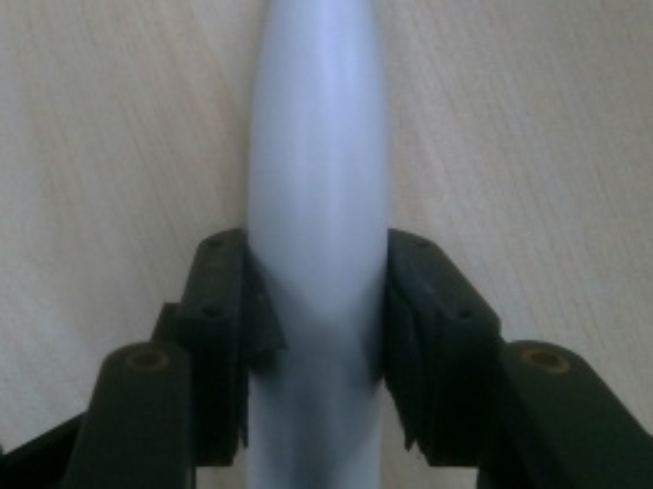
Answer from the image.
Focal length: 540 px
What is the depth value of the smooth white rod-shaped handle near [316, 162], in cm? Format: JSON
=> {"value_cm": 8}
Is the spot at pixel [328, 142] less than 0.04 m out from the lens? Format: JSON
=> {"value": false}
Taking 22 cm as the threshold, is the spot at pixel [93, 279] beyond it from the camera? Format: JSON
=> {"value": false}
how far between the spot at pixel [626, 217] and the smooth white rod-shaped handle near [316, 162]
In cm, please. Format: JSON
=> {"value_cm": 8}
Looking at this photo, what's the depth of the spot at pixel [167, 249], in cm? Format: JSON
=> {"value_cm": 11}
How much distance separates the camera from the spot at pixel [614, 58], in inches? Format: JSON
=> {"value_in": 5}
